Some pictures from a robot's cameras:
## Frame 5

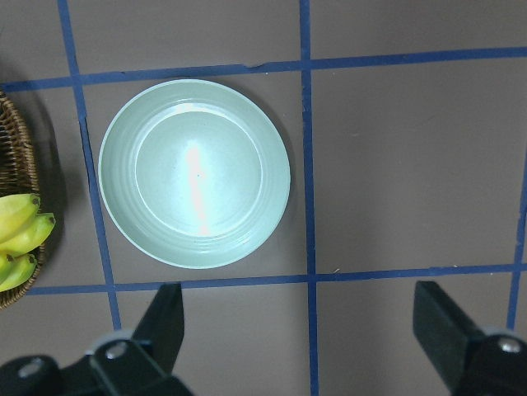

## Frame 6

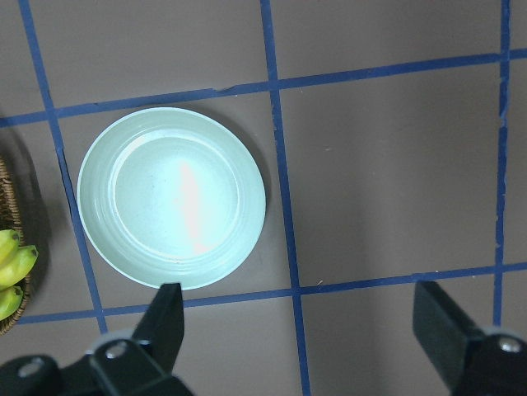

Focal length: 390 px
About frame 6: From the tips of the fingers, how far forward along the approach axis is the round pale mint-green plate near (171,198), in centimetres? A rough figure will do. About 26 centimeters
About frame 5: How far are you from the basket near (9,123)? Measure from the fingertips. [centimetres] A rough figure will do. About 39 centimeters
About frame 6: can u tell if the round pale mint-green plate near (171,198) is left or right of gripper Left
